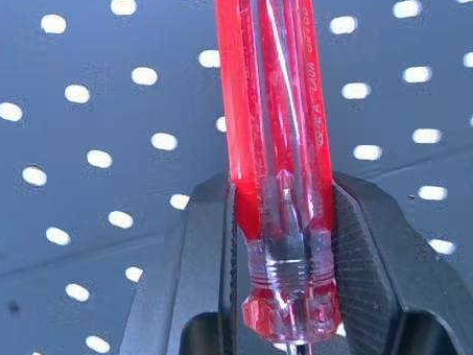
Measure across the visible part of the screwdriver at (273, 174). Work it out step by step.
Physical size ≈ 2.2 cm
Edges: (231, 178), (331, 169)
Size in the image = √((331 − 231)² + (178 − 169)²) = 100 px
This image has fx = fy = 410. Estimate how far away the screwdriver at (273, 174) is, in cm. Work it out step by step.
Depth = focal length × physical size ÷ size in the image = 410 × 2.2 ÷ 100 = 9.0 cm
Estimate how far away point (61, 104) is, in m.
0.137
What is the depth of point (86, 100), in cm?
13.8
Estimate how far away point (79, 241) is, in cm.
14.6
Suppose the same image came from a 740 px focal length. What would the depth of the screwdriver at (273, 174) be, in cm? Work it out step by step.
Depth = focal length × physical size ÷ size in the image = 740 × 2.2 ÷ 100 = 16.3 cm
